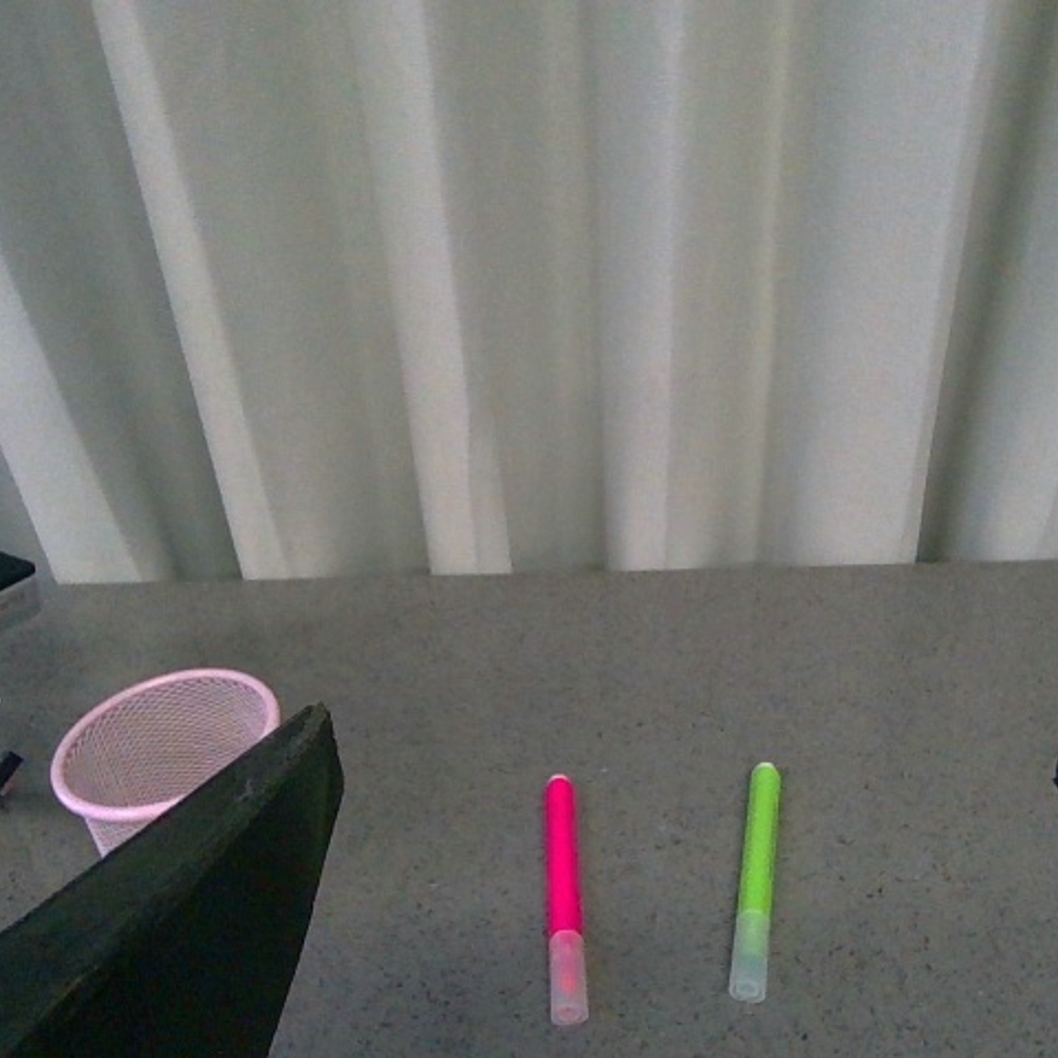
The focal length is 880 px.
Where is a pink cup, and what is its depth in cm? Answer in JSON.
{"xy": [162, 752], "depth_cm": 41.1}
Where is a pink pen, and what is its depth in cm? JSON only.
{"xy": [563, 871], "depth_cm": 42.1}
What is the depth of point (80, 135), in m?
0.56
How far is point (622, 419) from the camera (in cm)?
62.7
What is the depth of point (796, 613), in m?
0.63
